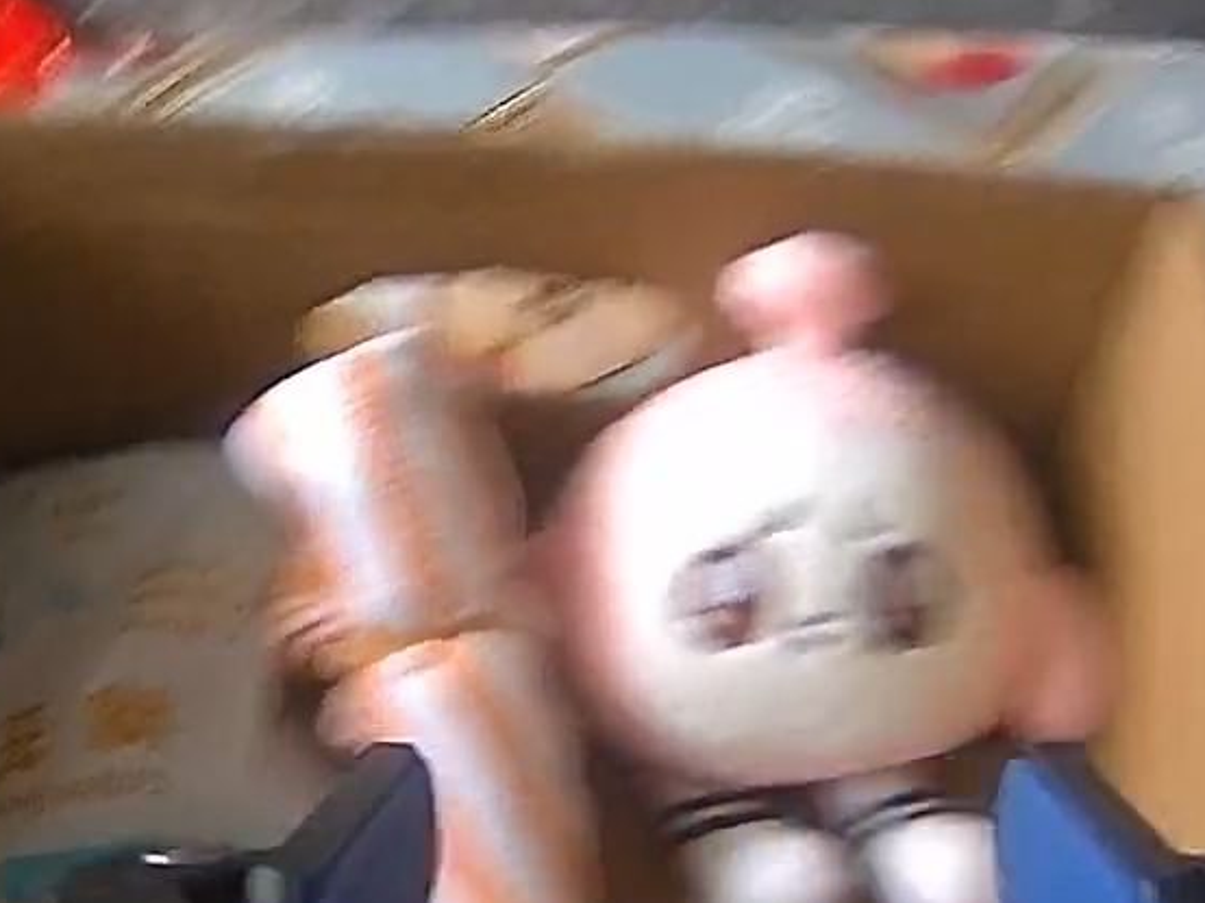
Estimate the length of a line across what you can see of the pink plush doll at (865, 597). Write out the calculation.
True size ≈ 10.4 cm
Edges: (605, 738), (1036, 506)
Size in the image = sqrt((1036 - 605)^2 + (738 - 506)^2) = 489 px
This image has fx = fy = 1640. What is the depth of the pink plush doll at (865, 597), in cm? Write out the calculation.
Depth = focal length * true size / size in the image = 1640 * 10.4 / 489 = 34.9 cm
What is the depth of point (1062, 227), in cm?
35.7
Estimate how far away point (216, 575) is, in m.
0.348
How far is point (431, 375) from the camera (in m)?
0.336
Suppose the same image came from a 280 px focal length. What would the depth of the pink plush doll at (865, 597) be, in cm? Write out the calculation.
Depth = focal length * true size / size in the image = 280 * 10.4 / 489 = 6.0 cm
